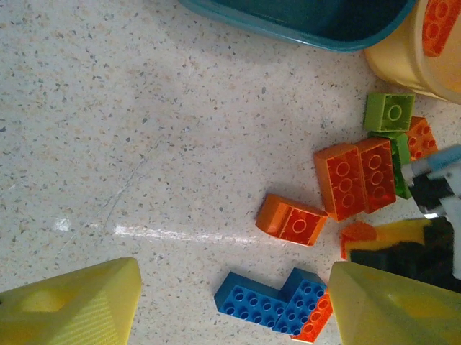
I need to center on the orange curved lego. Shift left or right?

right

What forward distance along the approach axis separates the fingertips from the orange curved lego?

130 millimetres

